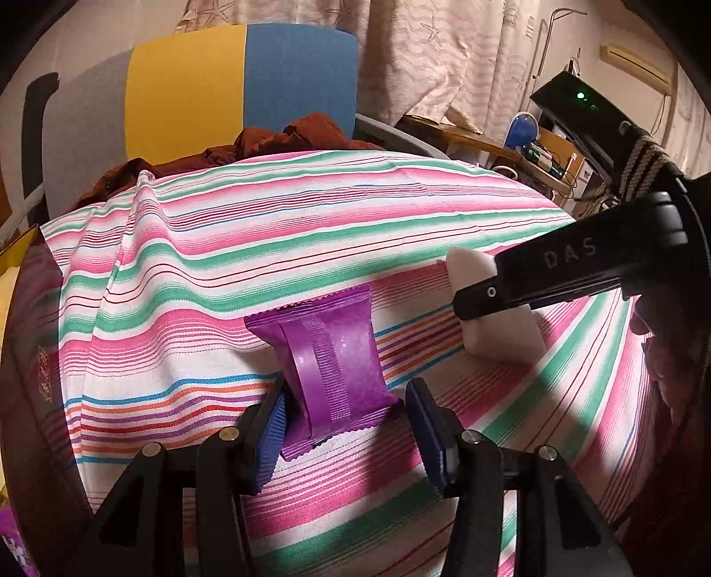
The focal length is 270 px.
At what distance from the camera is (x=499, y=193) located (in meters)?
0.39

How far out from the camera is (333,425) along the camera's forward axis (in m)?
0.09

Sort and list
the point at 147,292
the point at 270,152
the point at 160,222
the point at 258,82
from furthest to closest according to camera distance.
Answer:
the point at 258,82
the point at 270,152
the point at 160,222
the point at 147,292

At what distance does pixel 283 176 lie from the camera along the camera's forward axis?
0.913 ft

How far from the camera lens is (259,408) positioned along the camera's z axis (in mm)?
89

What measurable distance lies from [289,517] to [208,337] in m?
0.09

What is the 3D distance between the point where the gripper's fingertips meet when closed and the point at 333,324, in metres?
0.04

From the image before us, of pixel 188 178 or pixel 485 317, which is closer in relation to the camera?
pixel 485 317

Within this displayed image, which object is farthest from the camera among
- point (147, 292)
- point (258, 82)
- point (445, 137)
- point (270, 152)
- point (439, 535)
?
point (445, 137)

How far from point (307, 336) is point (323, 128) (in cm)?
38.9

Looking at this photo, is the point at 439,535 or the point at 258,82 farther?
the point at 258,82

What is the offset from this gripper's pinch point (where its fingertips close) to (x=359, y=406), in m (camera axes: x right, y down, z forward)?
(0.004, 0.001, -0.033)

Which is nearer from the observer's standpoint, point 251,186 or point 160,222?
point 160,222

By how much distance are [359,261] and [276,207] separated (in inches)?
3.97

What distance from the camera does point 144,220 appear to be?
6.54 inches

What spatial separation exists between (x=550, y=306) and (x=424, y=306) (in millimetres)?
134

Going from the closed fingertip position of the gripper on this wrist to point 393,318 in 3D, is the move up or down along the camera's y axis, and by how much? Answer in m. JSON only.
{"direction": "up", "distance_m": 0.029}

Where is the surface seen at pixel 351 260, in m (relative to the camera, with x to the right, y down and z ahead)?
(0.002, -0.035, 0.193)

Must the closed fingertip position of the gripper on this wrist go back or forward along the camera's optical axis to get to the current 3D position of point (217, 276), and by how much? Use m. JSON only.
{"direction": "forward", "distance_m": 0.031}

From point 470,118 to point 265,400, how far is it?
57.62 inches

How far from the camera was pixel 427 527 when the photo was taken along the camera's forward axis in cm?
8.1

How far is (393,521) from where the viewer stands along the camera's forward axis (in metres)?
0.08

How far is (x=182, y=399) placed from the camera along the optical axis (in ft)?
0.33

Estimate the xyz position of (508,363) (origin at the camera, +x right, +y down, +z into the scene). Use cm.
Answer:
(9.9, 3.4, 14.7)

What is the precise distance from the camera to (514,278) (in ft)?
0.34

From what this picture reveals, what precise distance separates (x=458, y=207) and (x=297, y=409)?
0.988 feet

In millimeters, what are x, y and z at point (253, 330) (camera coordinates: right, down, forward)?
(-35, 8, 96)
